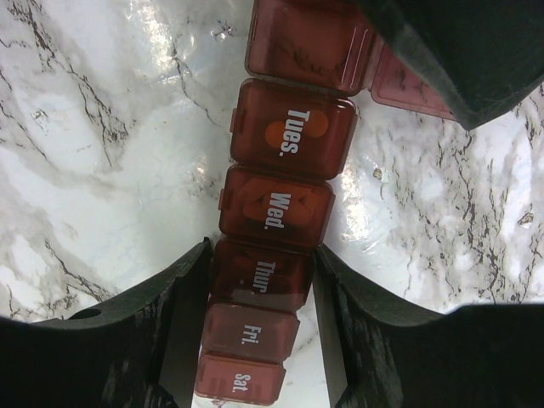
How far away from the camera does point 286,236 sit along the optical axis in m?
0.124

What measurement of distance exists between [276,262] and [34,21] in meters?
0.126

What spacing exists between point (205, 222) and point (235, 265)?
0.098ft

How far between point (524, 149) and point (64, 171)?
0.191 metres

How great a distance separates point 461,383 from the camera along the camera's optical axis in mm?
39

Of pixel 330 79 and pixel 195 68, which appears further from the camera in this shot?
pixel 195 68

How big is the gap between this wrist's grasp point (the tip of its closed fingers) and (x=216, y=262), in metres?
0.026

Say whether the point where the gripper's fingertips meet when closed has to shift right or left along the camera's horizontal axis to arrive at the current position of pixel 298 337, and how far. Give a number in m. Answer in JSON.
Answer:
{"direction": "right", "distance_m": 0.019}

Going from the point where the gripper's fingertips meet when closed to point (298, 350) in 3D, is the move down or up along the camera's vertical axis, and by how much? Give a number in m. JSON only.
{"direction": "down", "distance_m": 0.056}

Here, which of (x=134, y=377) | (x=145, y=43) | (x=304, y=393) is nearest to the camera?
(x=134, y=377)

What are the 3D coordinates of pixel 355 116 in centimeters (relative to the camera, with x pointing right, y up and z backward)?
(2.7, 3.0, -11.2)

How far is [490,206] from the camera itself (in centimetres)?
14.3

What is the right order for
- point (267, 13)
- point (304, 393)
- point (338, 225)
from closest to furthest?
point (267, 13)
point (338, 225)
point (304, 393)

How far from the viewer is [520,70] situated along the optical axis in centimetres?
7.2

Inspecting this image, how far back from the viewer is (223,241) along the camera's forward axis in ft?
0.414

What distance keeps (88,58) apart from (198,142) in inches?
2.00

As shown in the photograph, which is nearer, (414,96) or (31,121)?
(414,96)

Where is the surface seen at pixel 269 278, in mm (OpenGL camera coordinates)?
(-2, -28, -130)

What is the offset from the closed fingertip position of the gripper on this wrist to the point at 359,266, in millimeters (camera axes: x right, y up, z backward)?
(46, -9, -6)

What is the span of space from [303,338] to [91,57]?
15.7 centimetres

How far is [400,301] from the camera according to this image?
8.3cm

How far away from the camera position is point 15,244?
15.5 centimetres

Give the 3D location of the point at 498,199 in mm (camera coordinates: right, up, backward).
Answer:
(96, 3, -142)

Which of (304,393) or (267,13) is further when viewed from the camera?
(304,393)

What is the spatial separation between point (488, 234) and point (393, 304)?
0.097m

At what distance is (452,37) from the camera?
6.0 cm

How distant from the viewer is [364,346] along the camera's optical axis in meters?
0.066
